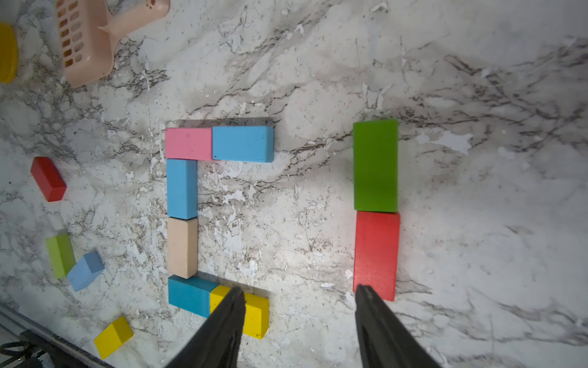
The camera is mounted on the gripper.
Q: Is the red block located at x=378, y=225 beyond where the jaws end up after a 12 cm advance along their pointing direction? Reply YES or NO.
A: NO
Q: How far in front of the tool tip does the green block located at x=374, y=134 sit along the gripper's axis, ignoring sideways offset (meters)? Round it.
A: 0.08 m
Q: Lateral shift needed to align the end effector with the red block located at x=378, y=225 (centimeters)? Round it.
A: right by 6 cm
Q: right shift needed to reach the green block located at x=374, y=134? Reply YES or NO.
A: YES
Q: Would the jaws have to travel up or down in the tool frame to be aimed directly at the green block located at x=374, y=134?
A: up
